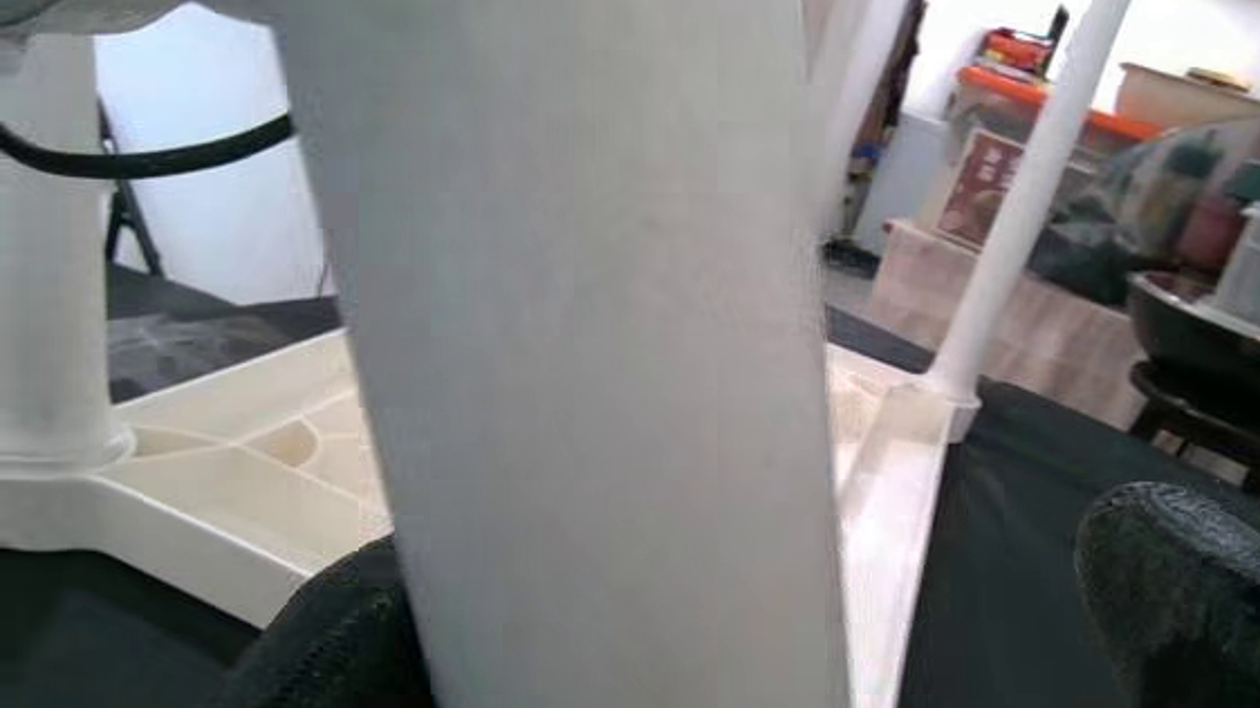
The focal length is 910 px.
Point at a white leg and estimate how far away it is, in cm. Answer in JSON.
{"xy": [550, 95], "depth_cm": 6.0}
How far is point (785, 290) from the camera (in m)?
0.071
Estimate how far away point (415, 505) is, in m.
0.070
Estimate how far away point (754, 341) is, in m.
0.068
